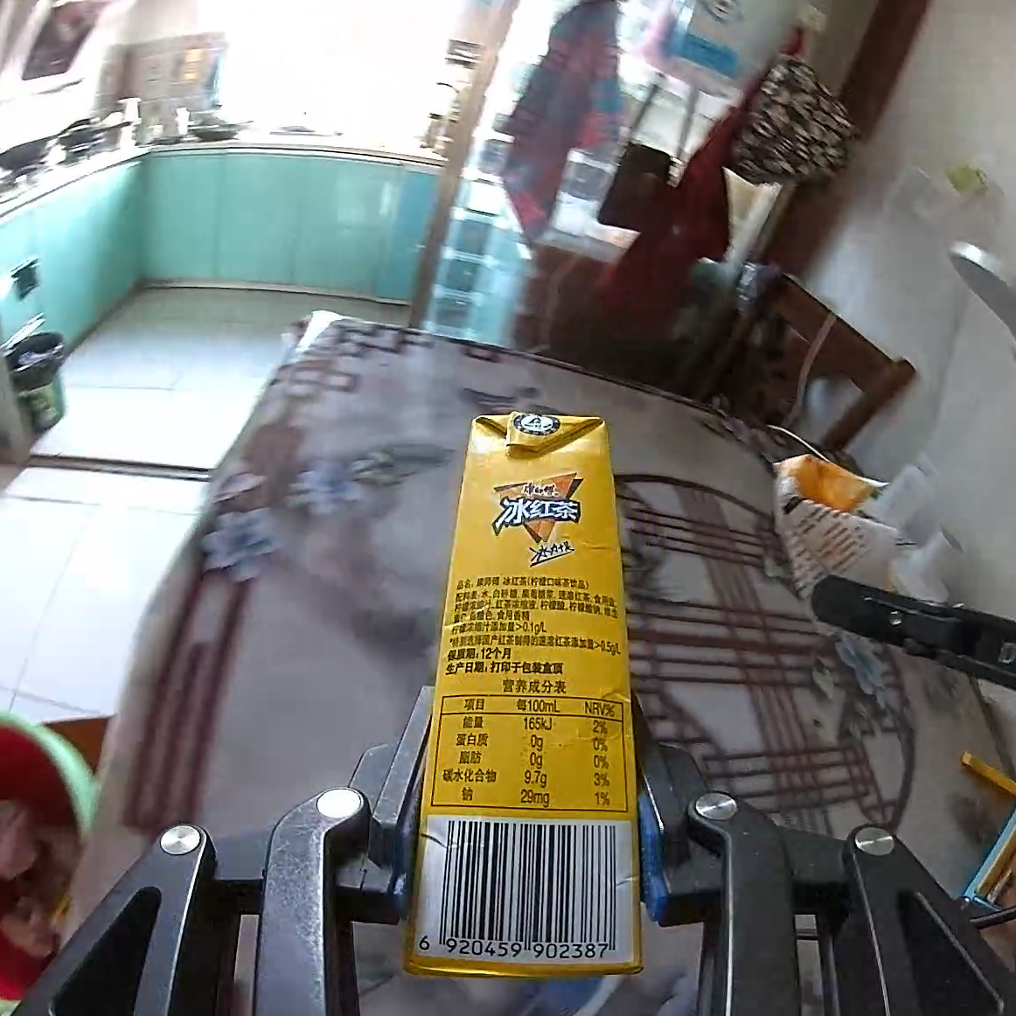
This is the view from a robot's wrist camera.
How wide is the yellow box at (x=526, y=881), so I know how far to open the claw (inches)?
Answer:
~1.4 in
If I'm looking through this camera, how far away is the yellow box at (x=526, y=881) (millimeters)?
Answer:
~74 mm
